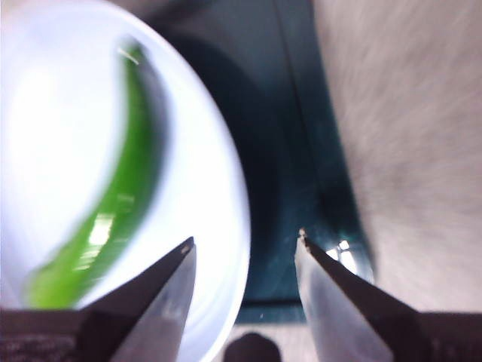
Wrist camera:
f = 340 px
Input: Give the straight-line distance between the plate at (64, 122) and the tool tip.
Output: 15.8 cm
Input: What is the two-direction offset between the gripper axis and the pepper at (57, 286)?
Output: 10.6 cm to the left / 5.1 cm down
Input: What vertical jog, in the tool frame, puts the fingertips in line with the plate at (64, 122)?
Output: 2.9 cm up
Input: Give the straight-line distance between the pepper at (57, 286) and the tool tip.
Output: 12.9 cm
